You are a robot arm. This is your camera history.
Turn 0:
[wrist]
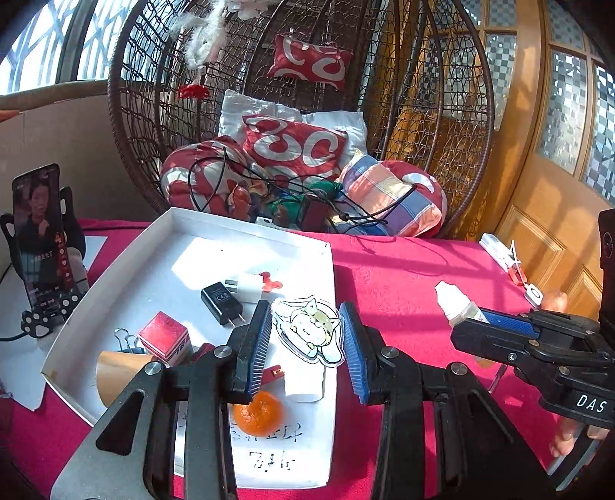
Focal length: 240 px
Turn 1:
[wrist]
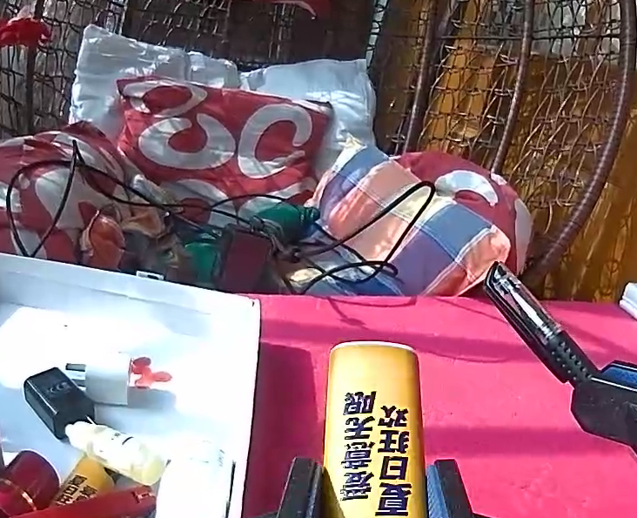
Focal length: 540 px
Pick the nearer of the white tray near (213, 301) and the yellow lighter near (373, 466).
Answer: Going with the yellow lighter.
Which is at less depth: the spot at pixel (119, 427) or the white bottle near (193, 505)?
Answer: The white bottle near (193, 505) is closest.
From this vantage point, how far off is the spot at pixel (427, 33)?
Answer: That's 0.963 m.
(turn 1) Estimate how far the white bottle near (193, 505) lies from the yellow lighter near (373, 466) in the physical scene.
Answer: Approximately 0.146 m.
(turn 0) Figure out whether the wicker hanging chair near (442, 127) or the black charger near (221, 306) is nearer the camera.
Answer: Pretty sure it's the black charger.
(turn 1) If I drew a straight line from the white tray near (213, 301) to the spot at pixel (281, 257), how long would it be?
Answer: Best guess: 0.316 m.
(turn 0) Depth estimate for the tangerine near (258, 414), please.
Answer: About 0.144 m from the camera.
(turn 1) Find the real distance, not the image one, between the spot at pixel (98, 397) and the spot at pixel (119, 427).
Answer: That's roughly 0.026 m.
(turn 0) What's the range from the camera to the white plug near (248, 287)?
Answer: About 0.254 m from the camera.
